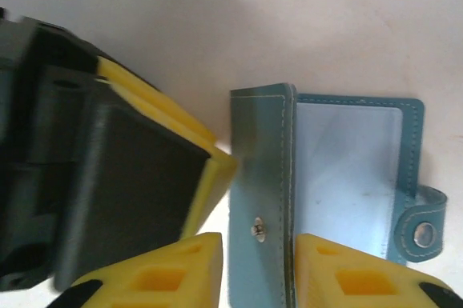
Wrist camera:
- Which lateral direction should the end effector move to line up with the teal card holder at [328, 163]?
(A) right
(B) left
- A
- Quick question: if the gripper goes left, does it move away from the metal snap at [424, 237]?
(A) No
(B) Yes
- B
- Looking from the metal snap in the image, is the teal card holder at [328, 163] up or down?
(A) down
(B) up
- B
